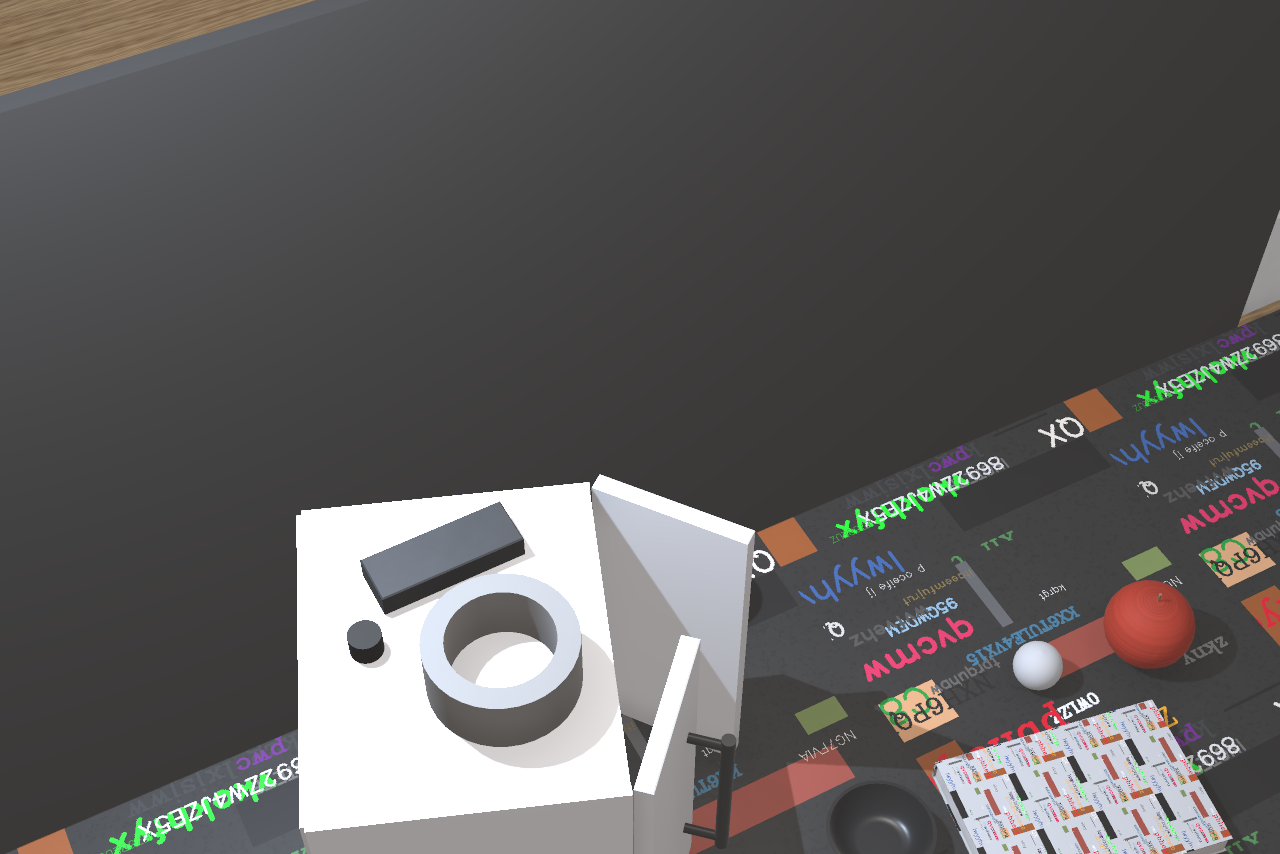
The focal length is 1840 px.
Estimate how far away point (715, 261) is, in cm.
195.0
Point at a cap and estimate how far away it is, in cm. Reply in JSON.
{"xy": [365, 641], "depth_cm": 125.9}
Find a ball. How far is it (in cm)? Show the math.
Location: (1037, 665)
Edges: (1013, 665), (1062, 665)
Size in the image = 1062 - 1013 = 49 px
True size ≈ 4.1 cm
Depth = focal length · true size / size in the image = 1840 · 4.1 / 49 = 154.0 cm
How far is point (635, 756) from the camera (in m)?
1.574
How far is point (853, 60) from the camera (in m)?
1.833
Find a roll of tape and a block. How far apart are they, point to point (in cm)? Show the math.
Roll of tape: at (497, 614), depth ≈ 126.9 cm
Block: at (442, 557), depth ≈ 130.3 cm
Gap in the image plane ≈ 5.6 cm
Depth gap = 130.3 - 126.9 = 3.4 cm
Straight-line distance = √(gap in the image plane² + depth gap²) = √(5.6² + 3.4²) = 6.6 cm
